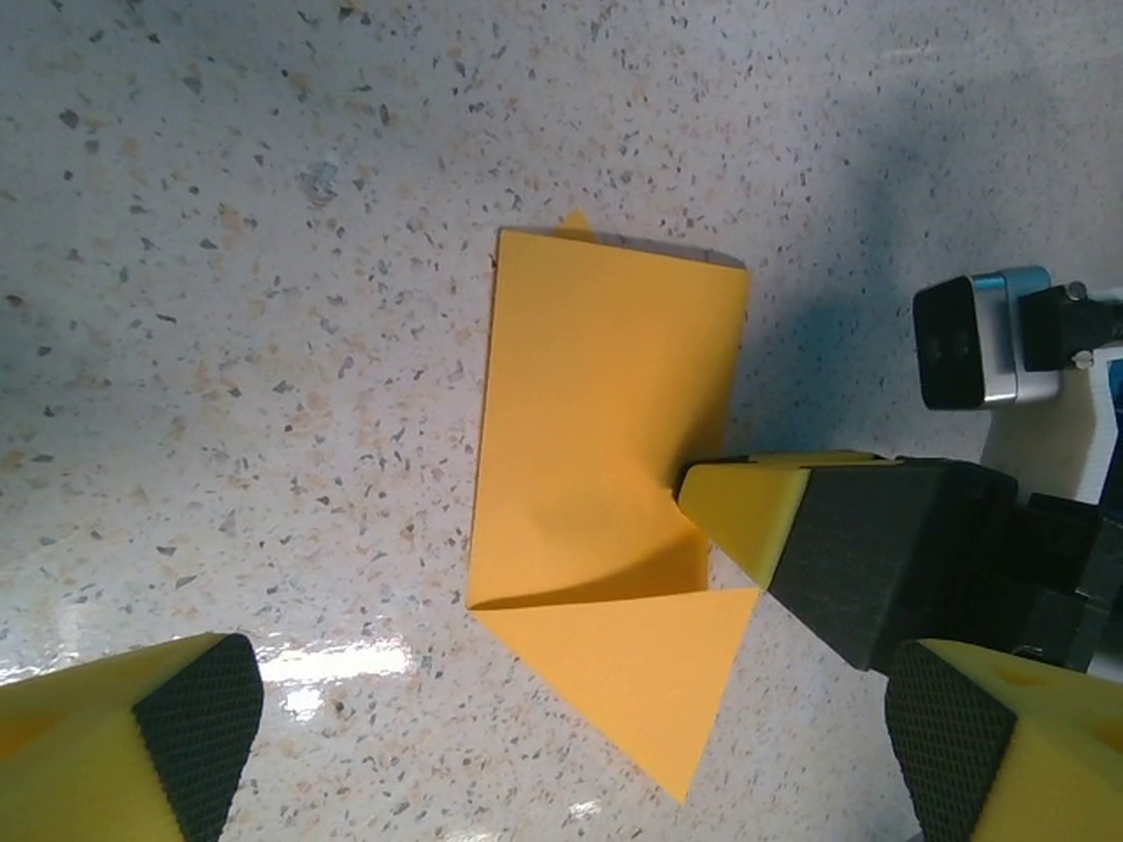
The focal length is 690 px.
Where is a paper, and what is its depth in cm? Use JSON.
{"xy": [615, 341], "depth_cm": 19.3}
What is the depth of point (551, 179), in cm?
16.8
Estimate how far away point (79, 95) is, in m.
0.107
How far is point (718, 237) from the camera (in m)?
0.211
